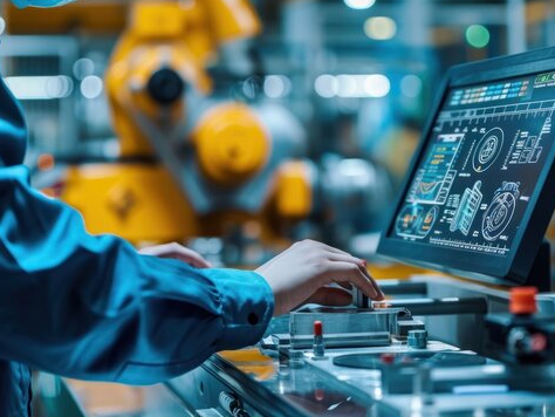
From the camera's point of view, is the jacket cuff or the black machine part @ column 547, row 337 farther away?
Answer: the jacket cuff
